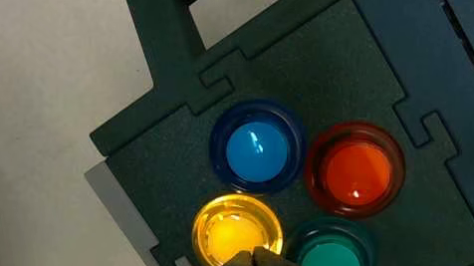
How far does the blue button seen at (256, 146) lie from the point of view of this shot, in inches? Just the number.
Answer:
5.4
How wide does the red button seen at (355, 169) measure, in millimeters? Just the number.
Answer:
33
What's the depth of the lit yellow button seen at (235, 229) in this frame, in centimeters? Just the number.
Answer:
14.8
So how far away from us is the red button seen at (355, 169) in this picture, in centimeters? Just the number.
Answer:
13.6
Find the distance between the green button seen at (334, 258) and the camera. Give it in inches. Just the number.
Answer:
5.7
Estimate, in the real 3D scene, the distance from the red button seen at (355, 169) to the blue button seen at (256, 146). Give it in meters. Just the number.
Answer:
0.033
